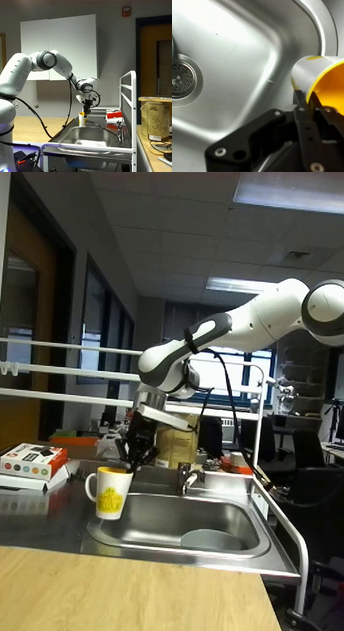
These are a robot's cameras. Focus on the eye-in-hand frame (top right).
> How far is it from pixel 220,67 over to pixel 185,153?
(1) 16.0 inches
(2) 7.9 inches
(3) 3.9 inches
2
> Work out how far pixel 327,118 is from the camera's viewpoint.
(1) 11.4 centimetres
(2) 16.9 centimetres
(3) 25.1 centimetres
1
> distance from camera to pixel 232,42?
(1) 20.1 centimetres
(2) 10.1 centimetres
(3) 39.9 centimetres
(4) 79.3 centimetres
3
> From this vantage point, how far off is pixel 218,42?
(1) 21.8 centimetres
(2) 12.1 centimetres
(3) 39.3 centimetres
3
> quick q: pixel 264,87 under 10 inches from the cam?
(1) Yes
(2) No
2
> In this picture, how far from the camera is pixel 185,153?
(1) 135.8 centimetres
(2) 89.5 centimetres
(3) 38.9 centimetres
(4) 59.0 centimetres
3
